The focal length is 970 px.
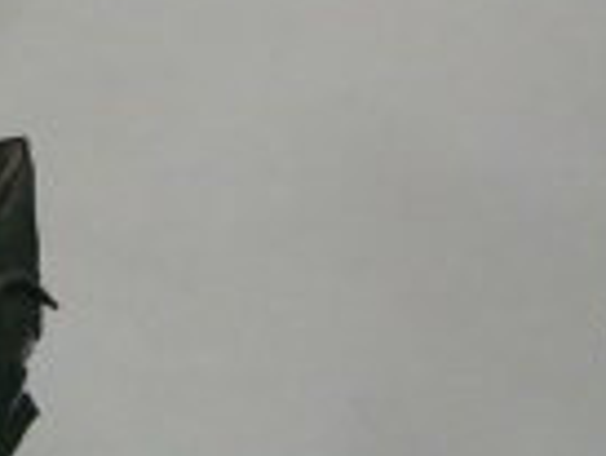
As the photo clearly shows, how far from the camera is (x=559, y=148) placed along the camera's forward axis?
222mm

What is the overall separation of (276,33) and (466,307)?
10.2 cm

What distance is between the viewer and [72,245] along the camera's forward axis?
0.260m

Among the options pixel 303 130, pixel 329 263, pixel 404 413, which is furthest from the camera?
pixel 303 130

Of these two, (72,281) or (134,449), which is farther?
(72,281)

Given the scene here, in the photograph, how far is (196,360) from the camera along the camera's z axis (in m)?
0.229

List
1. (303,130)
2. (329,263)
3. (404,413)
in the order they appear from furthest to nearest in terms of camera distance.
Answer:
(303,130), (329,263), (404,413)

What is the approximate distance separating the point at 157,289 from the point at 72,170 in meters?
0.053

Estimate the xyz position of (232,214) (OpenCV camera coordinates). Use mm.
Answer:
(-18, -4, 245)

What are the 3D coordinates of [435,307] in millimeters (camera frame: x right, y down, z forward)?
(29, 17, 214)

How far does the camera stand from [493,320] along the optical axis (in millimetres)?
208

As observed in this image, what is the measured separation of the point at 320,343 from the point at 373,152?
0.050 metres

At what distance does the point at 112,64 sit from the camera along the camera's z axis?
0.946 feet

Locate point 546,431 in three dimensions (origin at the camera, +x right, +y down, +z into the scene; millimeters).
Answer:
(47, 39, 193)

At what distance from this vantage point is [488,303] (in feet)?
0.689

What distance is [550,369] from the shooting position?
199 millimetres

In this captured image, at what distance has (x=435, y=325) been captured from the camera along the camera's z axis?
0.695ft

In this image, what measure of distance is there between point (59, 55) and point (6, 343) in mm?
224

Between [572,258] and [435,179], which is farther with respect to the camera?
[435,179]

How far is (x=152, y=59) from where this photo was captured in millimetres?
283

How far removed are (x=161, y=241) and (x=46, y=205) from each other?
4.3 cm

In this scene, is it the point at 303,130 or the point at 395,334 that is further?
the point at 303,130
